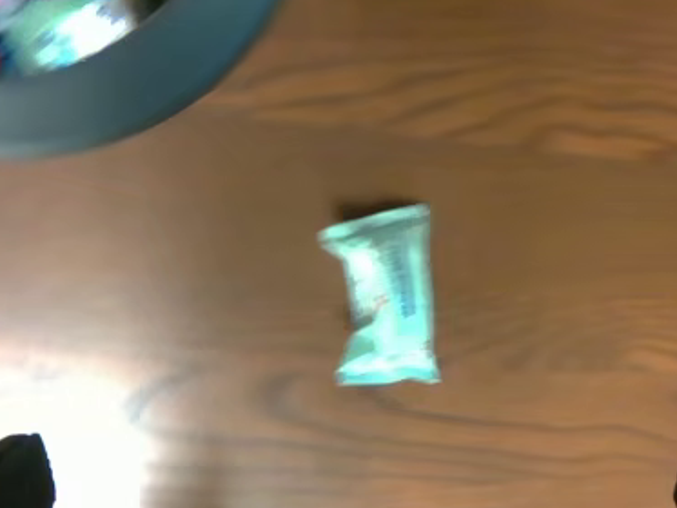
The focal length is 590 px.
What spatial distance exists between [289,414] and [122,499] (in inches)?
5.09

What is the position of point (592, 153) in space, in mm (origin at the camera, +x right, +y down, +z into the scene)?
(208, -82, 472)

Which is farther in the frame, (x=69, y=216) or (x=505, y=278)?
(x=505, y=278)

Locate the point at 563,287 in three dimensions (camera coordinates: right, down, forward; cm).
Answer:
(18.6, 2.8, 47.7)

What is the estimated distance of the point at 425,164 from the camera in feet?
1.452

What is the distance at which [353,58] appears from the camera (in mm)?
423

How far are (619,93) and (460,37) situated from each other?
0.481ft

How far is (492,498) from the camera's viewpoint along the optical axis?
481 millimetres

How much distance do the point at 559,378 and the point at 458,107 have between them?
9.40 inches

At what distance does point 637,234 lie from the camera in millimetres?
489

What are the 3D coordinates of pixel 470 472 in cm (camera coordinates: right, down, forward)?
(10.9, 18.0, 47.4)

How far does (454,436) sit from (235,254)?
22.7 centimetres

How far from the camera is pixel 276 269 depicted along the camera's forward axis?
425mm

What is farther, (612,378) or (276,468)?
(612,378)

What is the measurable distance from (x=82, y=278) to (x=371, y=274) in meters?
0.191

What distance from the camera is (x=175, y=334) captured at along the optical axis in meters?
0.414

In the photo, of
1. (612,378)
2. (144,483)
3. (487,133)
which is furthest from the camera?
(612,378)

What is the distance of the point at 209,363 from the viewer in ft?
1.380

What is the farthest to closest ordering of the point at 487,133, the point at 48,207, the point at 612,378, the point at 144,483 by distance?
the point at 612,378 → the point at 487,133 → the point at 144,483 → the point at 48,207

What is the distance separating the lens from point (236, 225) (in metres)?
0.416

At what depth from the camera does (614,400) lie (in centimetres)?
49.9

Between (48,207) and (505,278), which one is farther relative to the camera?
(505,278)

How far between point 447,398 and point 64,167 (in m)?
0.323
